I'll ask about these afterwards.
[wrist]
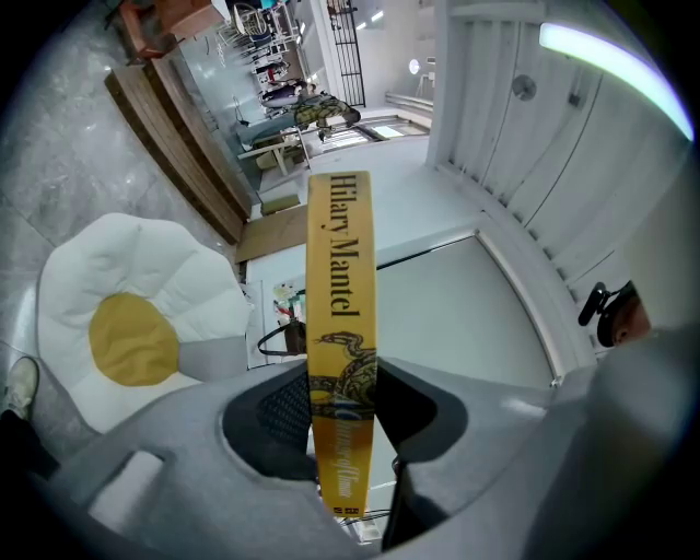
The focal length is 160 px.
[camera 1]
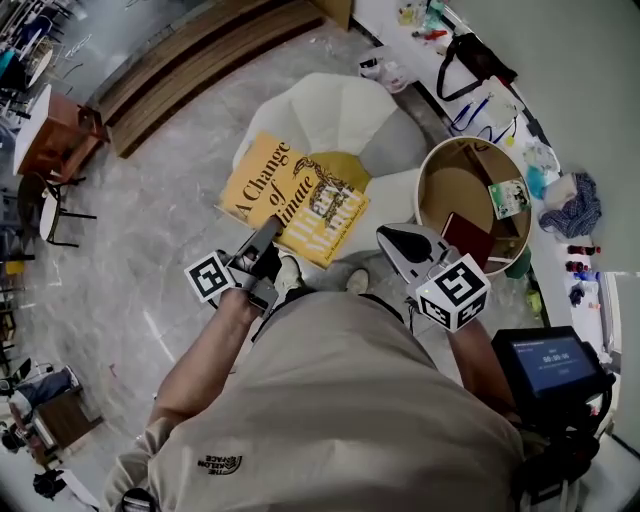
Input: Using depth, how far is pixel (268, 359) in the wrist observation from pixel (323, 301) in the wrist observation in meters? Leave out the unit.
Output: 1.29
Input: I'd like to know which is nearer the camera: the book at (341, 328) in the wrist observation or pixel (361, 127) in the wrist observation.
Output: book at (341, 328) in the wrist observation
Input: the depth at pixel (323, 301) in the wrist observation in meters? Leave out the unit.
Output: 0.09
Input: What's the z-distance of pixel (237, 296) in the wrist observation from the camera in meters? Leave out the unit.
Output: 0.75
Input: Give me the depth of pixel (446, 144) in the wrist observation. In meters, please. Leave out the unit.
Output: 1.62
